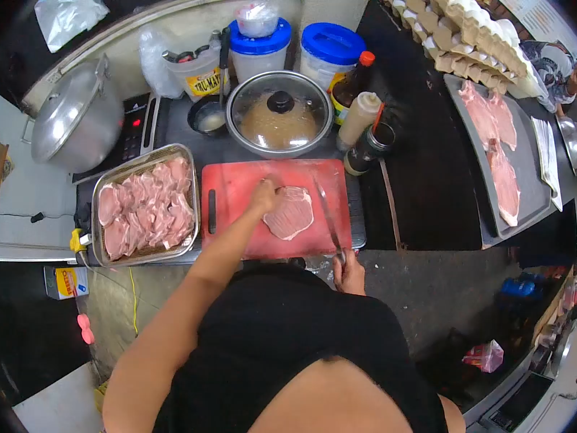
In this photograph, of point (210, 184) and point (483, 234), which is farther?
point (210, 184)

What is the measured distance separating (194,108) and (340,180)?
0.48 metres

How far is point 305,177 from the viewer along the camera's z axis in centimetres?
59.5

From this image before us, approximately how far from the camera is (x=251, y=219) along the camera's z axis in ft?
1.43

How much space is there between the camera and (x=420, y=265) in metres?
1.31

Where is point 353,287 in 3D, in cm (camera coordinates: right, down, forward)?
(13.4, 14.7, 43.1)

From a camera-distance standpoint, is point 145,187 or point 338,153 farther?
point 338,153

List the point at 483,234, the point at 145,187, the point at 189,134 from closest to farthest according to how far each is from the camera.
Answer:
the point at 483,234
the point at 145,187
the point at 189,134

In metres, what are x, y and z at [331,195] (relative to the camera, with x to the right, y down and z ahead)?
(0.115, -0.057, 0.583)

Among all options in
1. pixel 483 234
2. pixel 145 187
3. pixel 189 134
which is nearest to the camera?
pixel 483 234

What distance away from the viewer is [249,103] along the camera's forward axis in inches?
20.70

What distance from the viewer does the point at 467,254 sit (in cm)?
128.0

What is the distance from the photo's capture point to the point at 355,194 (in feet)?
1.97

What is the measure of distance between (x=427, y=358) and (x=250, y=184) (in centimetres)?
211.2

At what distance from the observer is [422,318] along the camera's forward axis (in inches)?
51.81

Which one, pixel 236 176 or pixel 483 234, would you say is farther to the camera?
pixel 236 176

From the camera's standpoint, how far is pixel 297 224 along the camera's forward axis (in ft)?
1.85

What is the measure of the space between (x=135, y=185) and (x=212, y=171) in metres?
0.23

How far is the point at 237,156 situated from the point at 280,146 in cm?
16.6

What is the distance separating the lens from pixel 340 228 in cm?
56.4

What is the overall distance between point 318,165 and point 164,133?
492 mm

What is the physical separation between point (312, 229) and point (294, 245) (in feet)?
0.20

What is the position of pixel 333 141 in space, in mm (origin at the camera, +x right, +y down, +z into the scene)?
(135, -227, 634)
